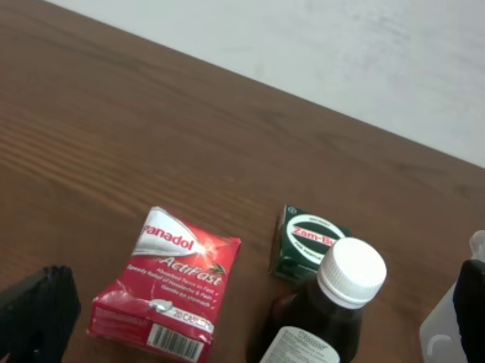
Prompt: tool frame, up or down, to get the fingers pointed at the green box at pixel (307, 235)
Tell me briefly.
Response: Shift down.

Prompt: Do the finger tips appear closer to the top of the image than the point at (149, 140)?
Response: No.

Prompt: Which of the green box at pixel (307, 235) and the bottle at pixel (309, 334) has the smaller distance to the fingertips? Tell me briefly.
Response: That would be the bottle.

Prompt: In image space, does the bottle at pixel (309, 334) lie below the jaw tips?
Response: Yes.

